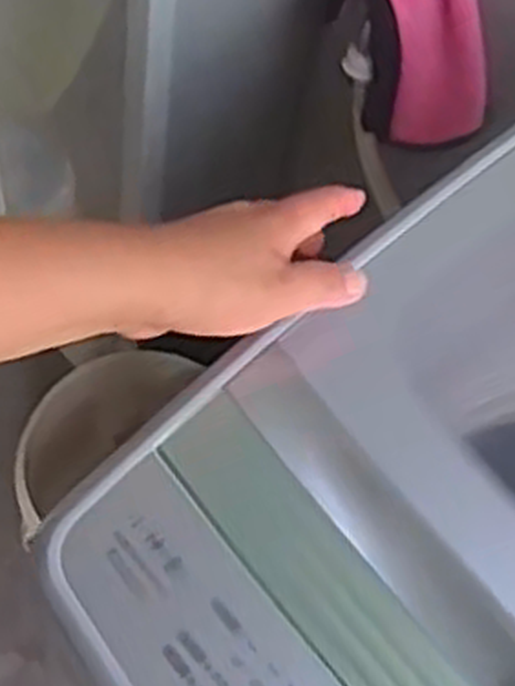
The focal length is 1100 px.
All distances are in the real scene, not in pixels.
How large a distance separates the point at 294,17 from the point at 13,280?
59.1 cm

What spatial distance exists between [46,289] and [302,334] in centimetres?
16.2

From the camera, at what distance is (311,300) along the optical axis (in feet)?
1.617

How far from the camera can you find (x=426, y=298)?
22.91 inches

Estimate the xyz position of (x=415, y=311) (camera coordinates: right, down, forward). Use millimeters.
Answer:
(82, -17, 581)

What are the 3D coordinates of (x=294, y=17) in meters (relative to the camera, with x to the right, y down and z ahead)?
(0.032, -0.278, 0.946)

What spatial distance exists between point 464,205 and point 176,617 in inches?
10.00

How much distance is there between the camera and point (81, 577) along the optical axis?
495 millimetres

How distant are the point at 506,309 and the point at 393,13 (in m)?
0.345

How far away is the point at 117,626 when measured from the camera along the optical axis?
1.595 feet

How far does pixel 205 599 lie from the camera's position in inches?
19.11

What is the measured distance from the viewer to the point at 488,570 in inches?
20.60

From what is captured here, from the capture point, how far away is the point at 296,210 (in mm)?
513

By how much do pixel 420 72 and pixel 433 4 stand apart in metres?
0.055

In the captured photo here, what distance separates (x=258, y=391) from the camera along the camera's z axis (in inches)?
21.01

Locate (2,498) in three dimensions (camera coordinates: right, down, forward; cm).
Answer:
(-32.5, 19.9, 139.2)

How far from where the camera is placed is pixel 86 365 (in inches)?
49.30
